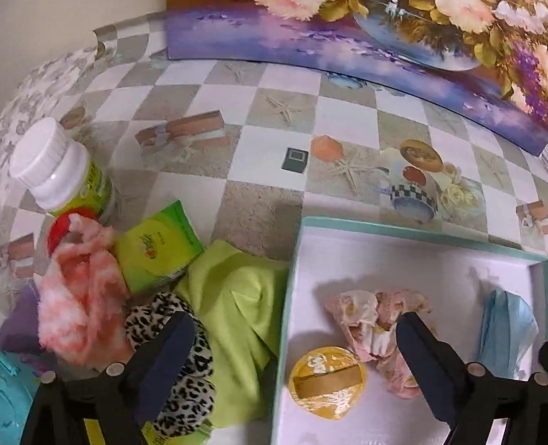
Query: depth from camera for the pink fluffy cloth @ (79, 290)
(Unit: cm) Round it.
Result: 13 centimetres
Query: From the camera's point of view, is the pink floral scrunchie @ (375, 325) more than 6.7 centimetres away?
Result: yes
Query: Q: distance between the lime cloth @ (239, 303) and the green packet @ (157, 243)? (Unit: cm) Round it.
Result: 7 centimetres
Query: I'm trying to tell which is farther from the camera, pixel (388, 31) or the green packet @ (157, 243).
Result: pixel (388, 31)
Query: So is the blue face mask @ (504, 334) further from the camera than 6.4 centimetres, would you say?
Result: yes
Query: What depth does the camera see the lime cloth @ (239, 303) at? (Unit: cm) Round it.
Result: 17 centimetres
